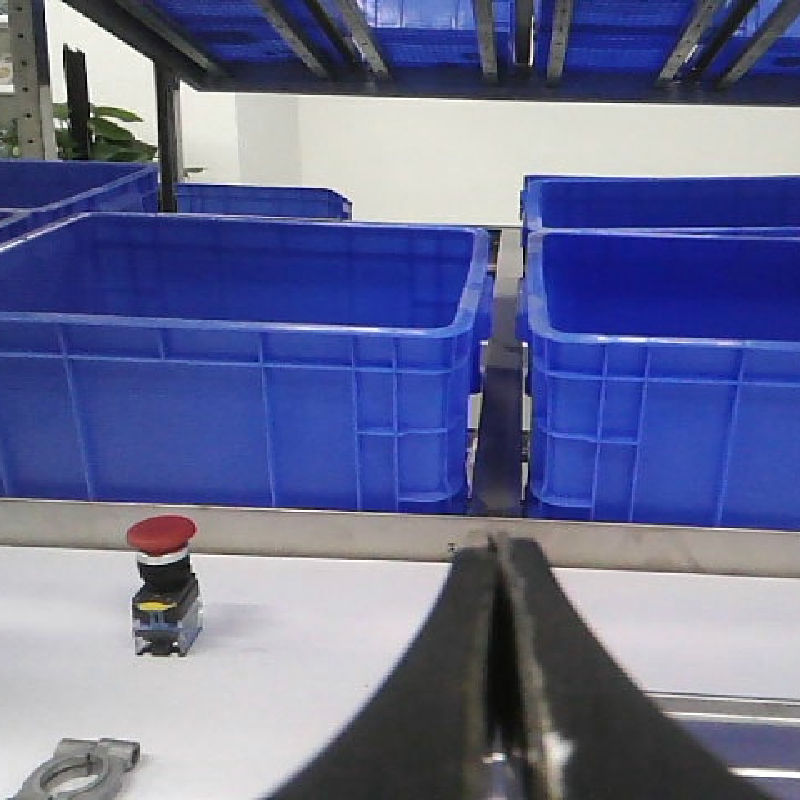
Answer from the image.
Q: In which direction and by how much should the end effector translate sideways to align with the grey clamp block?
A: 18.1 centimeters to the left.
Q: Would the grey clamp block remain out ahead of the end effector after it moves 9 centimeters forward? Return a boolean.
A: True
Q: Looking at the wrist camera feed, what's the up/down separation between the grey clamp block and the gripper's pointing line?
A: 23.0 centimeters down.
